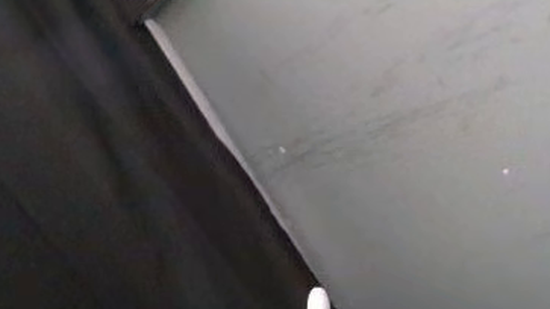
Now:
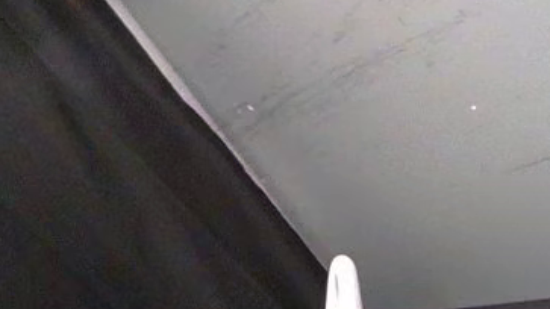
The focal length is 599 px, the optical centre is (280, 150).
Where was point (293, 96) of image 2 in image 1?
[326, 143]
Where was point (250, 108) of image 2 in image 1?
[282, 150]
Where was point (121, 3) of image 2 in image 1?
[167, 38]
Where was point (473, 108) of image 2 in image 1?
[505, 172]
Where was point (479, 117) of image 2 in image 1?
[510, 182]
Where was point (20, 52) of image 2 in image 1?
[65, 75]
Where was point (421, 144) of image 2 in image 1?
[450, 202]
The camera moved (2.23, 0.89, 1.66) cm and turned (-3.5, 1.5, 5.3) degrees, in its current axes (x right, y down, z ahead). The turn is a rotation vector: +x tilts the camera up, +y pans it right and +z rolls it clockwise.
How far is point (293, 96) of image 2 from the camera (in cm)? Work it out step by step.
Match in image 1: (326, 143)
Lens distortion: small
Without the rotation = (326, 143) rotated by (3.5, -1.5, -5.3) degrees = (308, 103)
Disparity in x = 308 - 293 = 15 px
Pixels from centre = 308 - 280 = 28 px
Depth = (focal length * move right - pixels from centre * move ahead) / disparity = (599 * 2.23 - 28 * 1.66) / 15 = (1335.77 - 46.48) / 15 = 1289.29 / 15 = 86.0 cm
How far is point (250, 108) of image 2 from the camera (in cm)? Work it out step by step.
Match in image 1: (282, 150)
Lens distortion: small
Without the rotation = (282, 150) rotated by (3.5, -1.5, -5.3) degrees = (265, 114)
Disparity in x = 265 - 250 = 15 px
Pixels from centre = 265 - 280 = -15 px
Depth = (focal length * move right - pixels from centre * move ahead) / disparity = (599 * 2.23 - (-15) * 1.66) / 15 = (1335.77 - (-24.9)) / 15 = 1360.67 / 15 = 90.7 cm
